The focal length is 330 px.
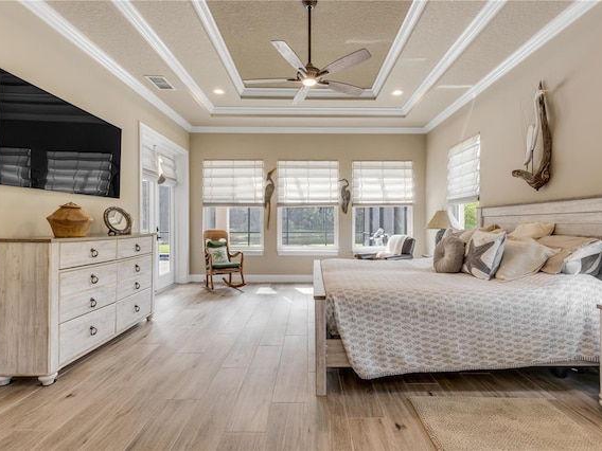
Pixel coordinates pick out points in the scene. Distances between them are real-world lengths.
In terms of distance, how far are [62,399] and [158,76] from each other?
3249mm

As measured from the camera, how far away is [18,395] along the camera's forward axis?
2.10 meters

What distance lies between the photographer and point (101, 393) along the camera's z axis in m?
2.12

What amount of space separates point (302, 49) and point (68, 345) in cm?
336

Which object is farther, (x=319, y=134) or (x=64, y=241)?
(x=319, y=134)

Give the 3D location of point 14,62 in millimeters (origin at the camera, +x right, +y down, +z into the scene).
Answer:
(-2068, -1176, 2416)

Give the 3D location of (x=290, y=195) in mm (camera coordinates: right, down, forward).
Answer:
(-171, -533, 5742)

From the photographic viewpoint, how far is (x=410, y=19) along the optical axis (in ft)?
9.14

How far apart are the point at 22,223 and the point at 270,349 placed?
2117 mm

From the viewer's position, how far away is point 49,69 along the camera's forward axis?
2730 millimetres

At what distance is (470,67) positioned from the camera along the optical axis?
3.37 meters

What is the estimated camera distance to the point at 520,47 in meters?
2.98

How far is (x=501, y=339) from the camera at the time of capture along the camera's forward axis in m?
2.01

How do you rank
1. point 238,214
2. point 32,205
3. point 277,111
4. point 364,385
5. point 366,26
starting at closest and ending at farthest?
point 364,385, point 32,205, point 366,26, point 277,111, point 238,214

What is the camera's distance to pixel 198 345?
2.88 m

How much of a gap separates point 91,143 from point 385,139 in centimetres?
435

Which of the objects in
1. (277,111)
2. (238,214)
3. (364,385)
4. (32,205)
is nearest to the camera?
(364,385)

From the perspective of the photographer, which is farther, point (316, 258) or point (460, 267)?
point (316, 258)

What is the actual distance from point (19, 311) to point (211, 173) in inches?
153

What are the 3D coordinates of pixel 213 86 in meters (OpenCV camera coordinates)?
(-1.10, -1.76, 4.14)

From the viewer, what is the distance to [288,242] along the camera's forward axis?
590cm

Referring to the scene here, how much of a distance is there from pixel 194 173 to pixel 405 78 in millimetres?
3748

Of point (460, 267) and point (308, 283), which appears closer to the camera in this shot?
point (460, 267)
